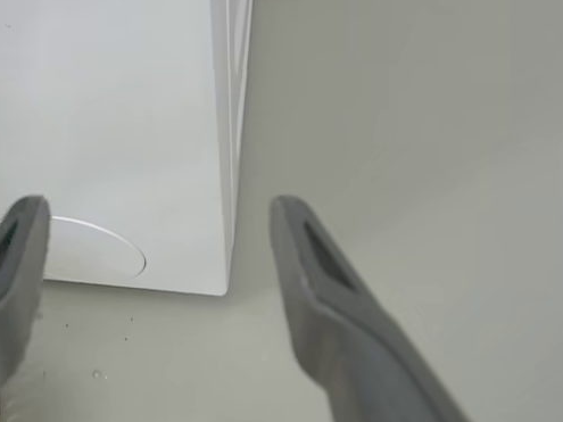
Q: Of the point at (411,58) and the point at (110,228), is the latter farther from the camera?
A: No
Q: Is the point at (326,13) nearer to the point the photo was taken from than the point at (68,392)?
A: No
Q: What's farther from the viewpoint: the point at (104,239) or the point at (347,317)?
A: The point at (104,239)
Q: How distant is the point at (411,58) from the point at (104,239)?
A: 40.9 cm
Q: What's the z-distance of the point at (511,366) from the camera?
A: 45.9 cm
